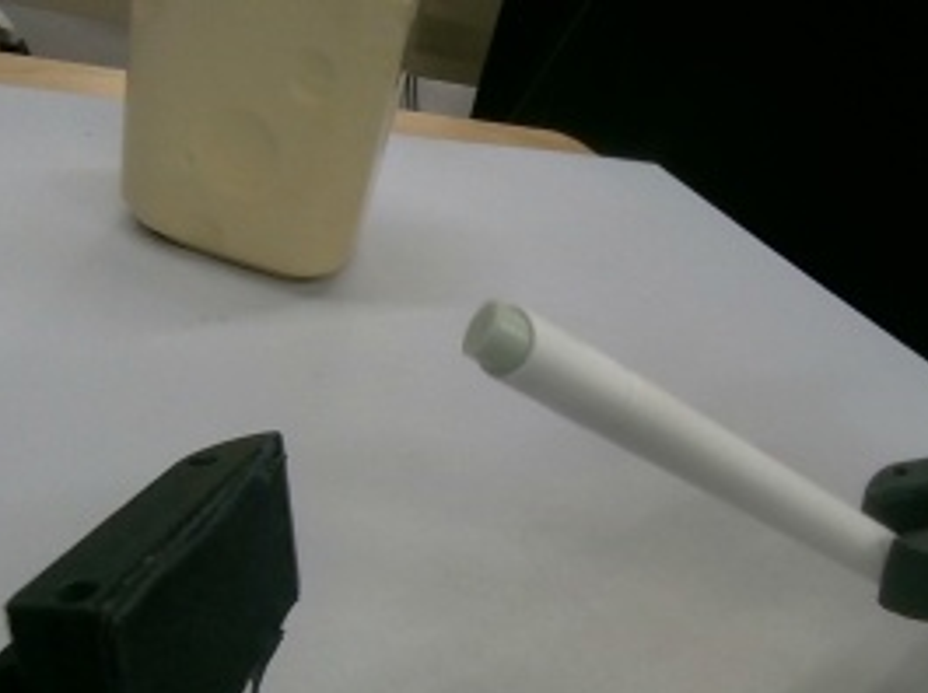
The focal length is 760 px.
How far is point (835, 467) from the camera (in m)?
0.340
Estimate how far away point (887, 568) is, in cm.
16.8
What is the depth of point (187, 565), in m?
0.069
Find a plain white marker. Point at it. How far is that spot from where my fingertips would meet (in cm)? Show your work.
Where the fingertips would meet: at (605, 470), depth ≈ 11.4 cm
Plain white marker: at (527, 351), depth ≈ 12.6 cm
Forward = object depth − fingertip depth = 12.6 − 11.4 = 1.2 cm
Right of the fingertips ≈ -1.2 cm
Down from the fingertips ≈ -1.9 cm
Straight-line distance = √(forward² + right² + down²) = √(1.2² + (-1.2)² + (-1.9)²) = 2.5 cm
